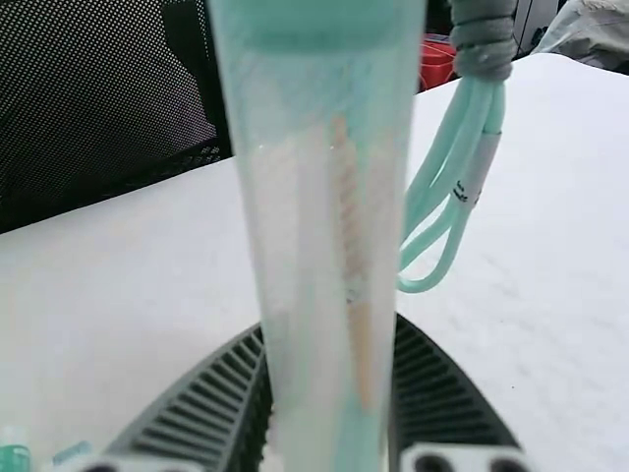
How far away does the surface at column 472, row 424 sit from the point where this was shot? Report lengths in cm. 8.6 centimetres
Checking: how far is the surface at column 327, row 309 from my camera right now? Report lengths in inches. 4.3 inches
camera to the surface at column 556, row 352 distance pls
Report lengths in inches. 9.8 inches
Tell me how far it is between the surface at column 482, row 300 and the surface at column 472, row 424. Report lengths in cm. 21.3 centimetres
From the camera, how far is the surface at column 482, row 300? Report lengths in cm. 28.4 centimetres
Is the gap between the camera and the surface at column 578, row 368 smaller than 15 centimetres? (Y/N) N
